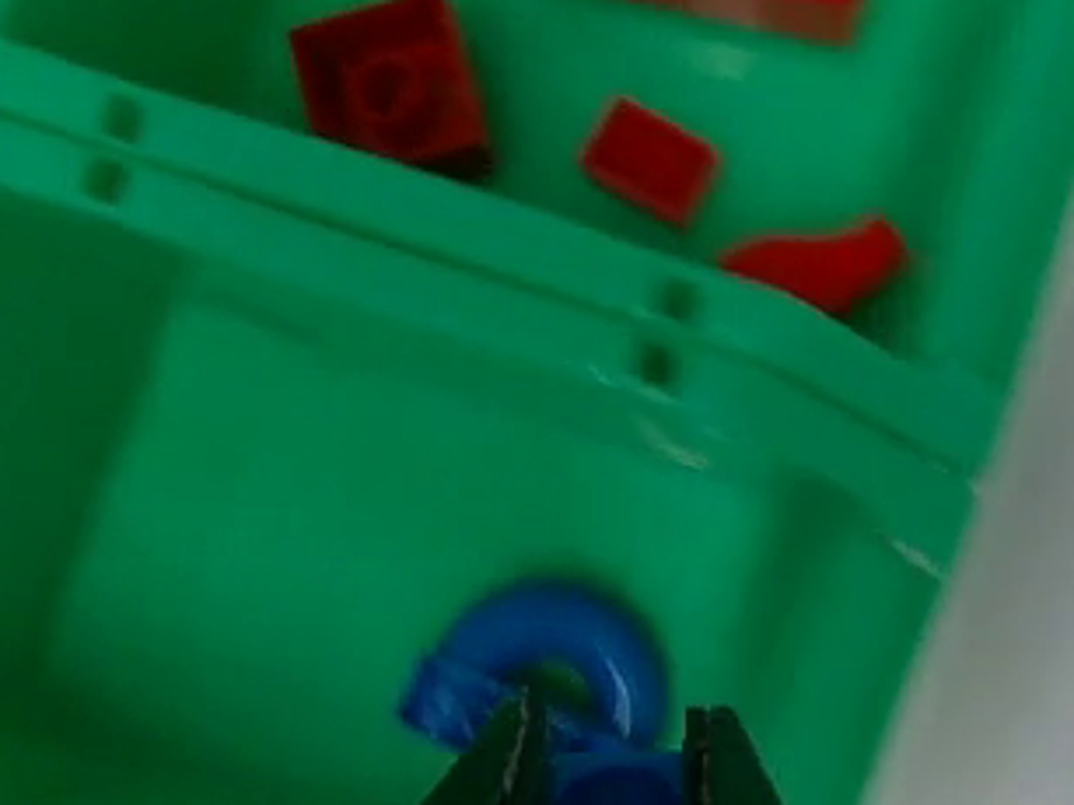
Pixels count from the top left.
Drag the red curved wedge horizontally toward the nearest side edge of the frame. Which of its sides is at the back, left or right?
left
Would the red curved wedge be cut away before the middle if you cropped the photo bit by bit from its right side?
yes
